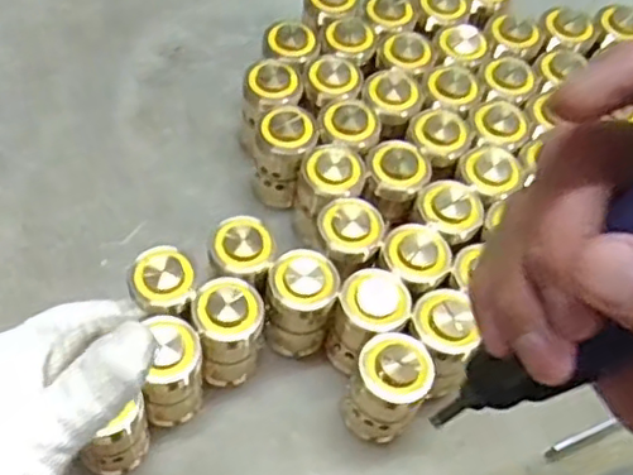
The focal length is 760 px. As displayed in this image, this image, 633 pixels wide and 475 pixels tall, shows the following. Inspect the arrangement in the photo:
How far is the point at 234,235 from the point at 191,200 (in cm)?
9.6

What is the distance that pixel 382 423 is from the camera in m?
0.41

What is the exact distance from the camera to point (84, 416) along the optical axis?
0.943 feet

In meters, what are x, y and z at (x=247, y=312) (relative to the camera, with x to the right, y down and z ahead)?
(-0.037, 0.040, 0.400)

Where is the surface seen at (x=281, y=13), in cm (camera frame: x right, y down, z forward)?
(-2.9, -17.5, 59.7)

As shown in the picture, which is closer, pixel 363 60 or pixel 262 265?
pixel 262 265

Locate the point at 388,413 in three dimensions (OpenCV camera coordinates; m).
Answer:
(0.037, 0.092, 0.402)

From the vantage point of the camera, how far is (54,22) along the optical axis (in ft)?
1.87

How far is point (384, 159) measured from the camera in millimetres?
460

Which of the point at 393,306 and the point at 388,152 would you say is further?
the point at 388,152

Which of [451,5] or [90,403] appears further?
[451,5]

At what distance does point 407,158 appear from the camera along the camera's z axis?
0.46 metres

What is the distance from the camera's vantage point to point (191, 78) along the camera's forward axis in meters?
0.56

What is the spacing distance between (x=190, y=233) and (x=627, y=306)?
337 mm

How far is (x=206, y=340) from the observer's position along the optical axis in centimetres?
39.9

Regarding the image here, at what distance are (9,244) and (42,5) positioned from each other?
0.21m

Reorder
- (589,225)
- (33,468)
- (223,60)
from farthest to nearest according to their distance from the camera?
(223,60) > (33,468) > (589,225)

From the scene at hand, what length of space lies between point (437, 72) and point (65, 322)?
0.29 meters

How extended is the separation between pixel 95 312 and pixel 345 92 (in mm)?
226

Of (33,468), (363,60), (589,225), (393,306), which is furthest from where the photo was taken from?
(363,60)

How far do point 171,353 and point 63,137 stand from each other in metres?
0.22

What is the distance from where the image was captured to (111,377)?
11.18 inches

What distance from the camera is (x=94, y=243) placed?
0.48m
